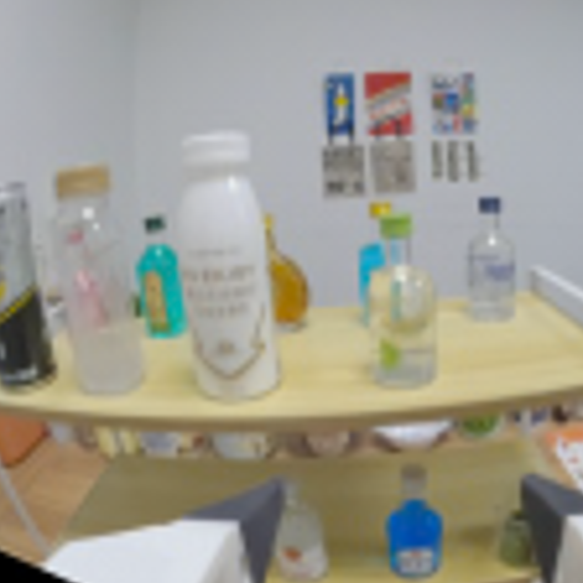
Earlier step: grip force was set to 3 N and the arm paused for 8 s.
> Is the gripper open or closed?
It looks open.
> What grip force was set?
The grip force was set to 3 N.
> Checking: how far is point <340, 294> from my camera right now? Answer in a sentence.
The range from the camera to point <340, 294> is 7 ft.
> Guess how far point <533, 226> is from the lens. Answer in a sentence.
The z-distance from the camera to point <533, 226> is 6 ft.
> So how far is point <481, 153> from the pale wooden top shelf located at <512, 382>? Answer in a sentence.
The actual distance between point <481, 153> and the pale wooden top shelf located at <512, 382> is close to 6 ft.
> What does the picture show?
Several bottles and a can stand on a two-level wooden shelf unit in front of a pale wall with small pictures on it.
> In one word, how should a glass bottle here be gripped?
Gently
